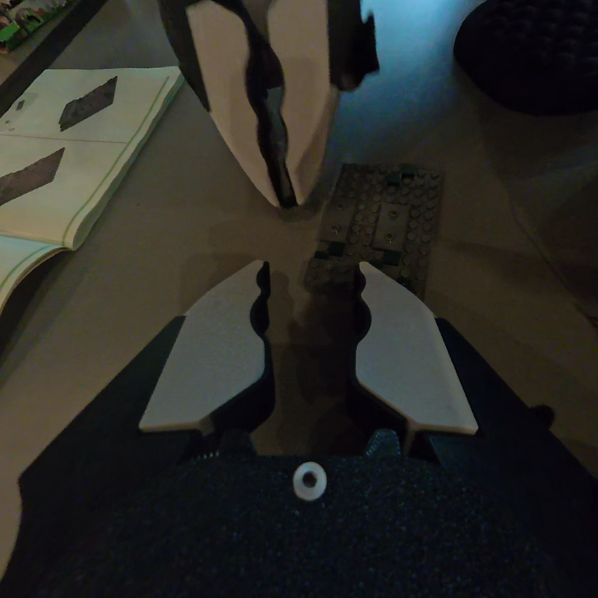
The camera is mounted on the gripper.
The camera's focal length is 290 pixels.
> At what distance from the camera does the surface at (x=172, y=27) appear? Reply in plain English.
The surface at (x=172, y=27) sits 5.1 inches from the camera.
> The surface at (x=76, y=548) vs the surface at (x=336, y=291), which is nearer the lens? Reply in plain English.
In the comparison between the surface at (x=76, y=548) and the surface at (x=336, y=291), the closer to the camera is the surface at (x=76, y=548).
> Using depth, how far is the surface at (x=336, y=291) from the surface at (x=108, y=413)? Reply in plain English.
The estimated distance from the surface at (x=108, y=413) to the surface at (x=336, y=291) is 4.7 inches.
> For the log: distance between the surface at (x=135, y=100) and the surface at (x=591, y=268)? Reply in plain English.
The straight-line distance between the surface at (x=135, y=100) and the surface at (x=591, y=268) is 14.4 inches.
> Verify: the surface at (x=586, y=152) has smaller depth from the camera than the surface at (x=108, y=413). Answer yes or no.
no
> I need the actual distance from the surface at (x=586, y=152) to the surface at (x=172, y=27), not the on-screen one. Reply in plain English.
The vector from the surface at (x=586, y=152) to the surface at (x=172, y=27) has a length of 9.5 inches.
